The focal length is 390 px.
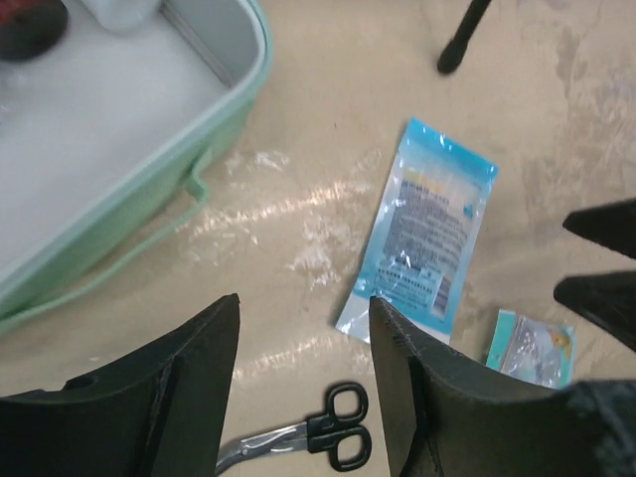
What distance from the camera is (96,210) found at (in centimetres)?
16.0

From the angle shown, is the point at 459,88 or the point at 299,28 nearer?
the point at 299,28

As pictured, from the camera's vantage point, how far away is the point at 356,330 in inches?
10.78

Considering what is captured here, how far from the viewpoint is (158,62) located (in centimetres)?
24.3

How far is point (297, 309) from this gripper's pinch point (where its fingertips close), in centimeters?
12.7

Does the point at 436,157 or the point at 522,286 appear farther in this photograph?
the point at 522,286

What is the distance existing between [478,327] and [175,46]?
30.9 centimetres

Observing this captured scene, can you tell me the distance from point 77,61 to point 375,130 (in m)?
0.20

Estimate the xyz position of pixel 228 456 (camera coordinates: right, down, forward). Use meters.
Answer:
(-0.062, 0.138, 0.246)

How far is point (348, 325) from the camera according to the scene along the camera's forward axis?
273 mm

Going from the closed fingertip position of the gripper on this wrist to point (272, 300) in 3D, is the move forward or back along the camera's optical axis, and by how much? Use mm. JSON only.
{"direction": "forward", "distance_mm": 118}

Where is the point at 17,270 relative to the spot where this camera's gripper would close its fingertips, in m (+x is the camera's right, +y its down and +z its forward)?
(-0.111, -0.013, 0.001)

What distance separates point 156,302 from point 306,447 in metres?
0.14

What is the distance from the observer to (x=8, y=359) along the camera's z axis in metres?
0.21

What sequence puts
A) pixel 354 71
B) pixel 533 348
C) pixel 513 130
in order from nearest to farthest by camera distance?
pixel 354 71, pixel 533 348, pixel 513 130

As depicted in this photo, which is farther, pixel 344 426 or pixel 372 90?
pixel 372 90

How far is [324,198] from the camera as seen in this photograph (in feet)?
0.93

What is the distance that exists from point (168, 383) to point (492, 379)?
0.212ft

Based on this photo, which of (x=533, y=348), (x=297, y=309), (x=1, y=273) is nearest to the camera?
(x=1, y=273)

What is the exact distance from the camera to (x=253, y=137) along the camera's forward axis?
27.0 centimetres

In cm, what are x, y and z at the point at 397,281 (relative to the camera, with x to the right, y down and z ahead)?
(5.2, 2.9, 28.0)

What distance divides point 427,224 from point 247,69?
0.558 feet

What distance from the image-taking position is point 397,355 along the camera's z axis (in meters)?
0.10

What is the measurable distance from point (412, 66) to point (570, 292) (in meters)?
0.23

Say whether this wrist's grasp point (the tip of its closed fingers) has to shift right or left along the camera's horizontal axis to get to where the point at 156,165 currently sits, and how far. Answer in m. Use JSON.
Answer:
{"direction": "left", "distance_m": 0.066}

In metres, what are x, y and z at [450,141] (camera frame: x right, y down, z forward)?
(0.104, -0.083, 0.319)

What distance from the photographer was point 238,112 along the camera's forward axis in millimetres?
192
